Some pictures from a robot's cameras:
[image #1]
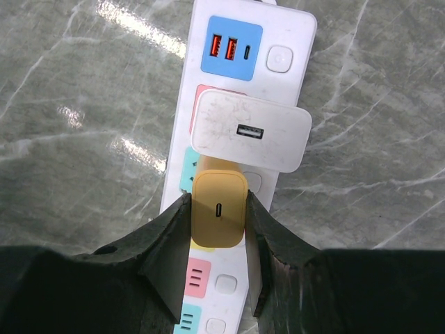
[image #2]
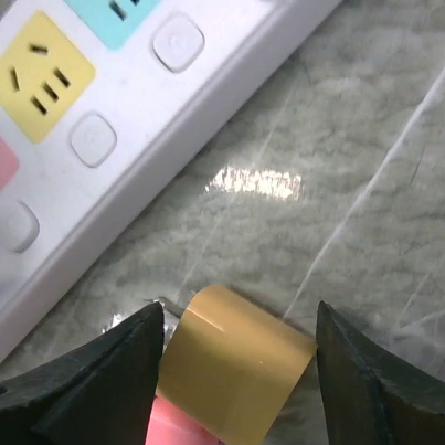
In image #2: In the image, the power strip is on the left.
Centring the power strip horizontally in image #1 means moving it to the left.
